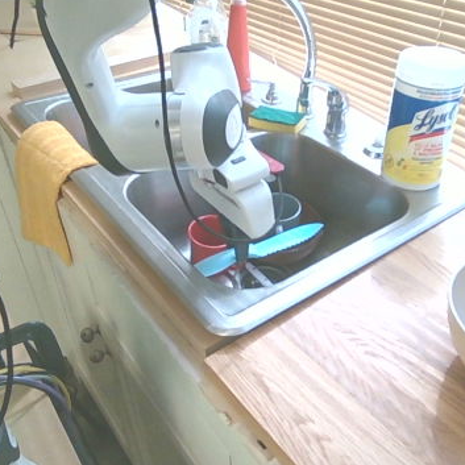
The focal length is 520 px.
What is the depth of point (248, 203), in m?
0.692
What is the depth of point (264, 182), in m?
0.706
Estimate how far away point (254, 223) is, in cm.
70.6
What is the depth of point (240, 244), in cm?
81.6
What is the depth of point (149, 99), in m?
0.607
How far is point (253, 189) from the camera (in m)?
0.697
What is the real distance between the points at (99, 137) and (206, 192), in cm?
23.2
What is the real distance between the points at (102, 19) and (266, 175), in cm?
31.0
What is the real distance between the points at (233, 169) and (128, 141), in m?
0.146
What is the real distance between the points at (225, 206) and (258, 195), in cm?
8.2
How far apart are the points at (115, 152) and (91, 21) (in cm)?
18.8
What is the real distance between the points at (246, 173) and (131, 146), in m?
0.155
